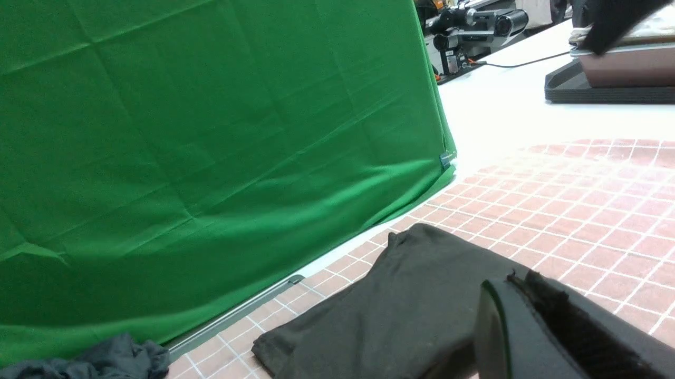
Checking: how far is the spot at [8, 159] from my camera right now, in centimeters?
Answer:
About 54.8 cm.
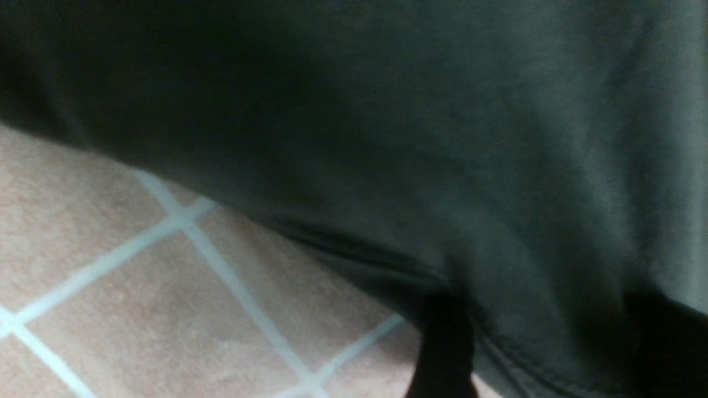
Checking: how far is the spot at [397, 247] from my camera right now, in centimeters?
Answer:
About 10.1 cm.
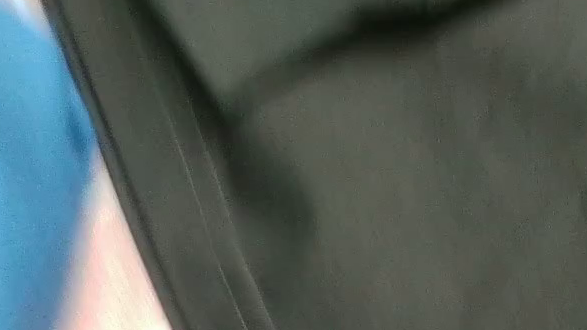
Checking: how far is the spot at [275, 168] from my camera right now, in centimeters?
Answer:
About 21.5 cm.
